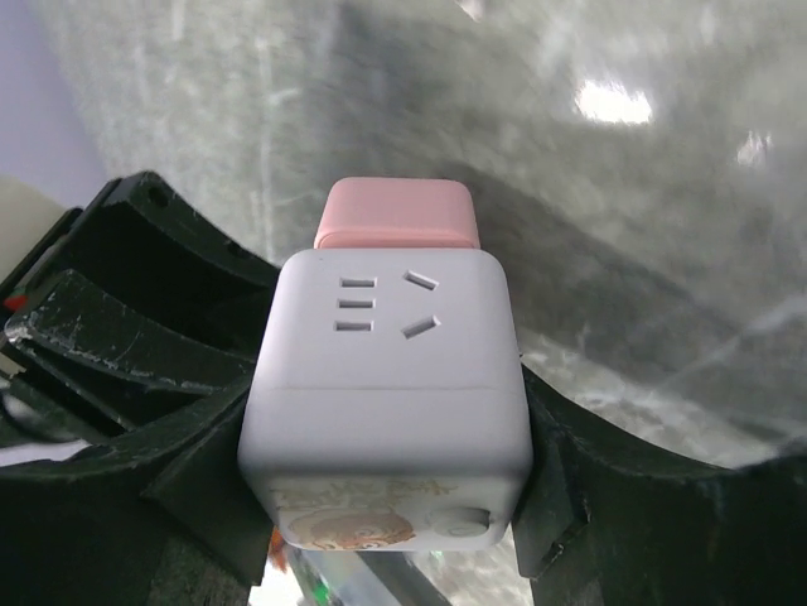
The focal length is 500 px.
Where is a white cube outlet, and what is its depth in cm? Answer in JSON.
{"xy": [383, 380], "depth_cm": 9.5}
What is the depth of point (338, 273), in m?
0.11
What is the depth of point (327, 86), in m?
0.18
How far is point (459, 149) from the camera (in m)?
0.15
